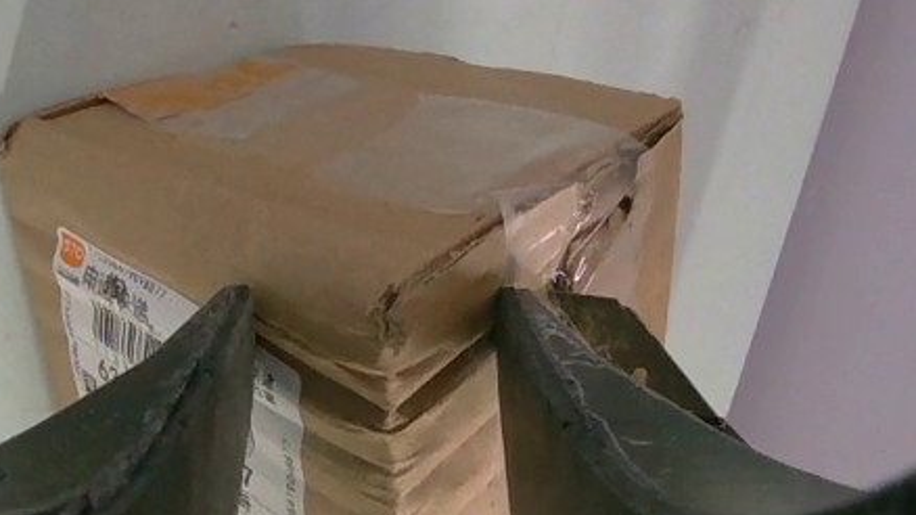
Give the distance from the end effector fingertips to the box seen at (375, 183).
21 millimeters

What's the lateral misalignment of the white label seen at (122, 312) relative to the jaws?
51 millimeters left

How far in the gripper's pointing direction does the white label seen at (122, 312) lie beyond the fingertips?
15 millimeters

